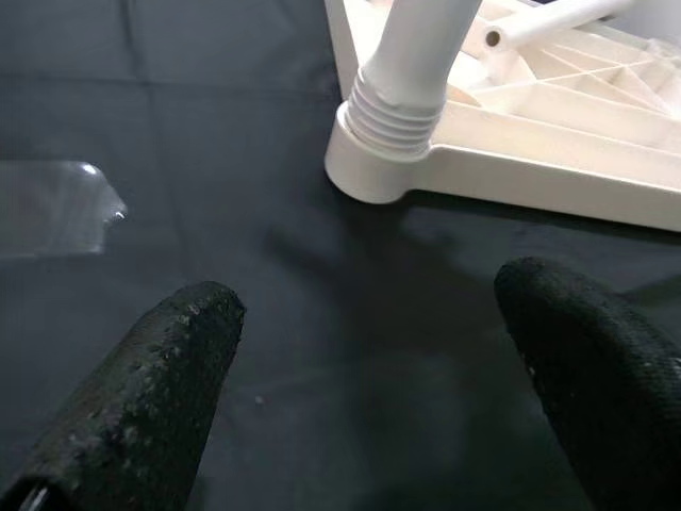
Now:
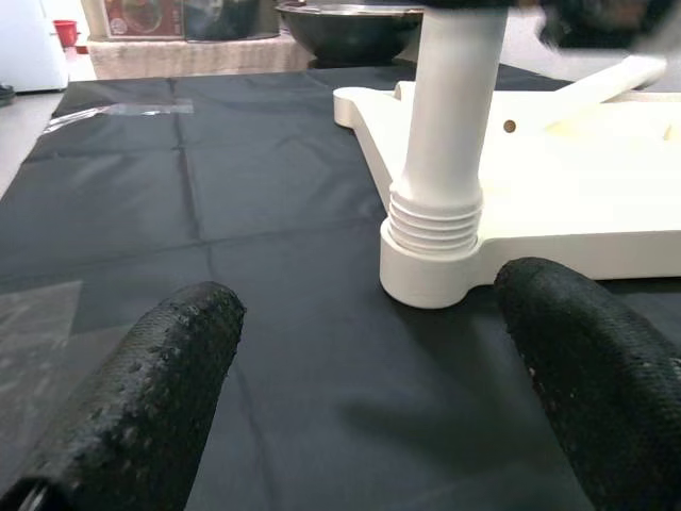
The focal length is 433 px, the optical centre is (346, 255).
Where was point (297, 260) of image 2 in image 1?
[245, 125]
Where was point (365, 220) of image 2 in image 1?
[325, 98]
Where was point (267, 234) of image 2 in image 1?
[215, 89]
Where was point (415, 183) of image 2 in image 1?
[384, 76]
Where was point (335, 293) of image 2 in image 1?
[281, 168]
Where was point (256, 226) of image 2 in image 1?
[204, 77]
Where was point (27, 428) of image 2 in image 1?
out of view
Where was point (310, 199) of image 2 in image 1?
[265, 59]
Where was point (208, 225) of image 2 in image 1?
[149, 63]
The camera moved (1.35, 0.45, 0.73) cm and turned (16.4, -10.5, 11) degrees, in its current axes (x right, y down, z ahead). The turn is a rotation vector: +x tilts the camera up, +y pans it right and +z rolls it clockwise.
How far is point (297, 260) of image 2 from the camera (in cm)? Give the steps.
Match in image 1: (245, 125)
Lens distortion: small
With the camera's turn undone = (245, 125) rotated by (-16.4, 10.5, -11) degrees = (318, 267)
Disparity in x = 318 - 297 = 21 px
Pixels from centre = 318 - 346 = -28 px
Depth = (focal length · move right - pixels from centre · move ahead) / disparity = (433 · 1.35 - (-28) · 0.73) / 21 = (584.55 - (-20.44)) / 21 = 604.99 / 21 = 28.8 cm
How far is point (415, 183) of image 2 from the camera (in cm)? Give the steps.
Match in image 1: (384, 76)
Lens distortion: small
With the camera's turn undone = (384, 76) rotated by (-16.4, 10.5, -11) degrees = (438, 195)
Disparity in x = 438 - 415 = 23 px
Pixels from centre = 438 - 346 = 92 px
Depth = (focal length · move right - pixels from centre · move ahead) / disparity = (433 · 1.35 - 92 · 0.73) / 23 = (584.55 - 67.16) / 23 = 517.39 / 23 = 22.5 cm
